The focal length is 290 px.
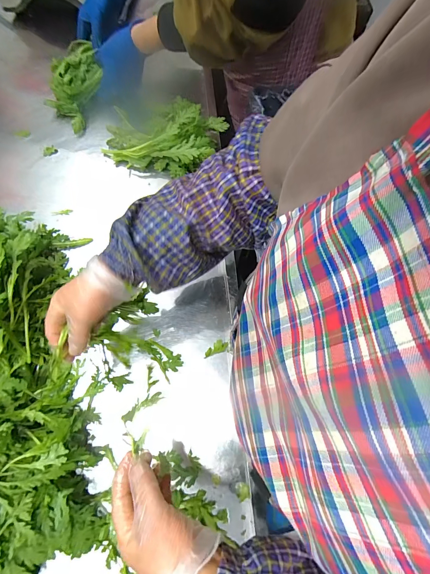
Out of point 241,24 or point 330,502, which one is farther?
point 241,24

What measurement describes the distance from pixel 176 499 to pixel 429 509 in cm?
36.4

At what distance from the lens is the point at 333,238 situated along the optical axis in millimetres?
167

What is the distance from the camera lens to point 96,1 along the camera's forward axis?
1.849 feet

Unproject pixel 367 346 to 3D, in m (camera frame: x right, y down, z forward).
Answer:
(0.078, 0.031, 0.147)

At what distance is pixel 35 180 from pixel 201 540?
24.48 inches

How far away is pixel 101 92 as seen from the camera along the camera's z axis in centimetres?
60.4

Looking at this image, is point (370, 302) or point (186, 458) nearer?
point (370, 302)

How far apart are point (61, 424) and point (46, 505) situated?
8.8 centimetres

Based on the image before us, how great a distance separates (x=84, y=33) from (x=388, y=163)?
75.1cm

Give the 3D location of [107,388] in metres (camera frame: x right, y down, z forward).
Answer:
(-0.165, 0.156, 0.442)

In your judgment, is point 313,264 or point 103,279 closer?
point 313,264

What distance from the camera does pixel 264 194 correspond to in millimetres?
300

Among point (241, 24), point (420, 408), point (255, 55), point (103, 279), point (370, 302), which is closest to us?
point (420, 408)

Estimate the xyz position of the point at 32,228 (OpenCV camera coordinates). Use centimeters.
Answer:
(-31.6, -10.1, 49.9)

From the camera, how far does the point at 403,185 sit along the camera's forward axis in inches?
5.38

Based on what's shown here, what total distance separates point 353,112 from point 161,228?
0.21 m

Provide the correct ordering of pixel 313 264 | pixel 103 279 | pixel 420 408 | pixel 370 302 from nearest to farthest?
pixel 420 408 < pixel 370 302 < pixel 313 264 < pixel 103 279

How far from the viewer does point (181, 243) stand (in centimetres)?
32.0

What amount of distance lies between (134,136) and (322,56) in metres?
0.40

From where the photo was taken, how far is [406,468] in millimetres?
122

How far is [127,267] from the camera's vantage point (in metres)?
0.32

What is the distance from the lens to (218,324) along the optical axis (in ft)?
1.57
